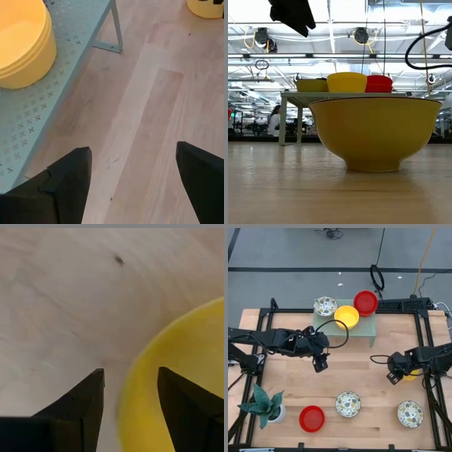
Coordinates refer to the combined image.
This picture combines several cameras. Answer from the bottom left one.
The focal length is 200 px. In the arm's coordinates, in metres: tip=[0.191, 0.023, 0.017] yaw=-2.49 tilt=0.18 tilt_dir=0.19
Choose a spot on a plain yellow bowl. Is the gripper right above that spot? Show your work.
Plain yellow bowl: at (215, 365)
Where the gripper would land: (131, 360)
Gap right in the picture ≈ 0.051 m
Gap up in the picture ≈ 0.000 m
Picture right, in the arm's axes = (cos(yaw), sin(yaw)) = (cos(-2.49), sin(-2.49)) = (-0.795, -0.606)
Picture up, in the arm's axes = (-sin(yaw), cos(yaw)) = (0.606, -0.795)
Move = gap right × picture right + gap up × picture up = 0.051 × (-0.795, -0.606) + 0.000 × (0.606, -0.795) = (-0.041, -0.031) m
Goal = tip + move = (0.191, 0.023) + (-0.041, -0.031) = (0.150, -0.008) m
Length of the move = √((-0.041)² + (-0.031)²) = 0.051 m
Lined up (within 0.02 m)? 0.051 ≥ 0.02, so no
